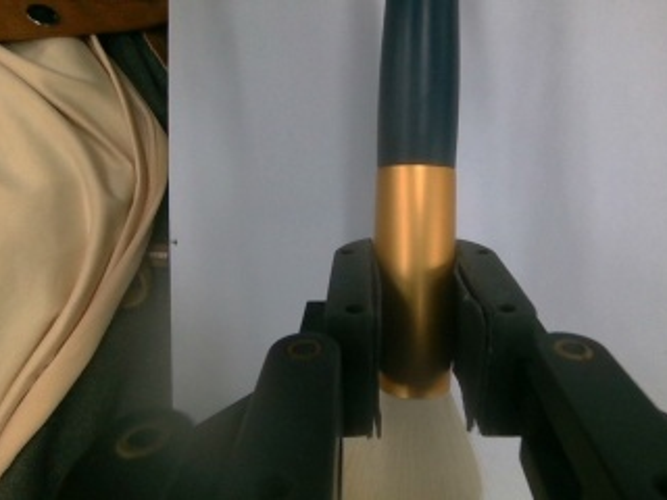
Measured from the camera, pixel (x=605, y=46) is 15.7 cm away.
Looking through the camera, pixel (x=259, y=159) is about 18.1 cm away.
Pixel (x=132, y=217) has a depth from the camera of 25.2 cm.
Given pixel (x=342, y=73) and pixel (x=411, y=161), the farther one from the lens is pixel (x=342, y=73).
From the viewpoint of this photo, pixel (x=567, y=132) is 15.8 cm away.
Along the camera's viewing axis, pixel (x=542, y=255) is 15.8 cm out.
